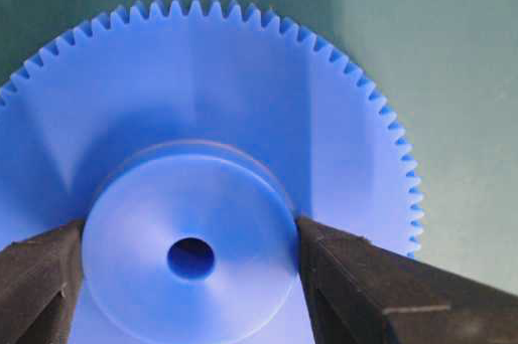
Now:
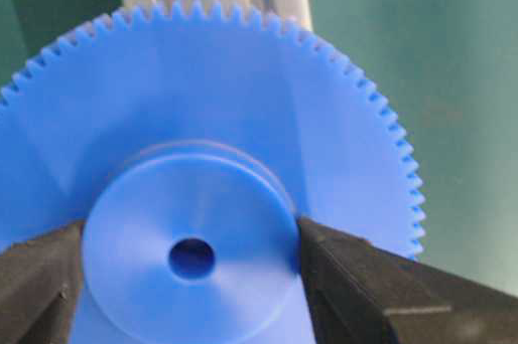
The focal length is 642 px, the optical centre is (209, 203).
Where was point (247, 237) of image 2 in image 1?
moved
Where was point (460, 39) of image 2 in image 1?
out of view
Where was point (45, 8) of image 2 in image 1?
out of view
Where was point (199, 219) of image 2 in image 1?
moved
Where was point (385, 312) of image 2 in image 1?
on the gripper
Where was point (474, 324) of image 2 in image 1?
on the gripper
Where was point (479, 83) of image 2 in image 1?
out of view
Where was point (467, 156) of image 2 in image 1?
out of view
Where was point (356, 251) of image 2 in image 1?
on the gripper
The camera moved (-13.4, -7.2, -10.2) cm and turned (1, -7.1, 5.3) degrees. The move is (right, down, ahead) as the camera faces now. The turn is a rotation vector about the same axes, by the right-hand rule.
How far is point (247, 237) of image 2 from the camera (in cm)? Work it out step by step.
Match in image 1: it moved, so can't triangulate
Estimated depth ≈ 14.9 cm
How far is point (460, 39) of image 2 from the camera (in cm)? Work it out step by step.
Match in image 1: out of view, so can't triangulate
Estimated depth ≈ 23.8 cm
